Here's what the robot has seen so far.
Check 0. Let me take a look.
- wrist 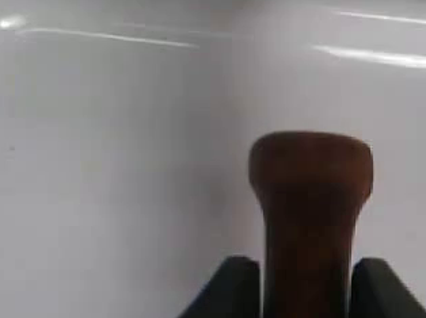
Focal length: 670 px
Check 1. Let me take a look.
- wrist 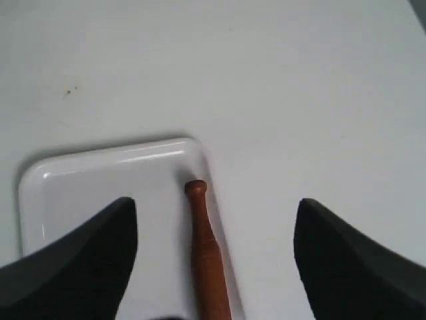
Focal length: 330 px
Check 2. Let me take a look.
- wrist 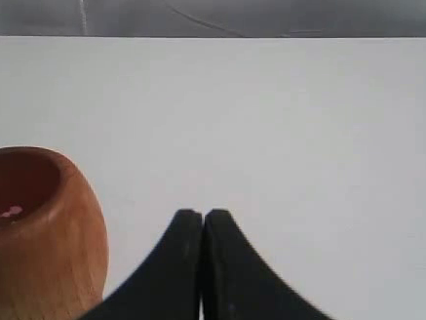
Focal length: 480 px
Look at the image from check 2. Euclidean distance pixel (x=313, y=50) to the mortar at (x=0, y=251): 55.0 cm
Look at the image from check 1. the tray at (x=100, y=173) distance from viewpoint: 35.2 cm
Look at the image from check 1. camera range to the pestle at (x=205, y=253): 32.1 cm
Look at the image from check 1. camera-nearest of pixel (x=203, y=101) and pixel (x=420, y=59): pixel (x=203, y=101)
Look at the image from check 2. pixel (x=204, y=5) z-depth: 80.0 cm
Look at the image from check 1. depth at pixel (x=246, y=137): 40.9 cm
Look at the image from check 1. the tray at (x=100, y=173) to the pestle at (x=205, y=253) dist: 13.9 cm
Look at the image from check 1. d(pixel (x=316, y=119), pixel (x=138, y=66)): 24.1 cm
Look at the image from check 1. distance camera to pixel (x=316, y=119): 44.2 cm
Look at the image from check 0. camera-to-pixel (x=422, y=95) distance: 17.9 cm
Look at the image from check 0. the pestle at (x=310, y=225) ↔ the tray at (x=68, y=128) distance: 8.9 cm
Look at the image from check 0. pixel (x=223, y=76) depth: 18.0 cm
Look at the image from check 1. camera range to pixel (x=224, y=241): 36.3 cm
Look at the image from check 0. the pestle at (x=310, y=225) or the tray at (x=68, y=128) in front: the pestle
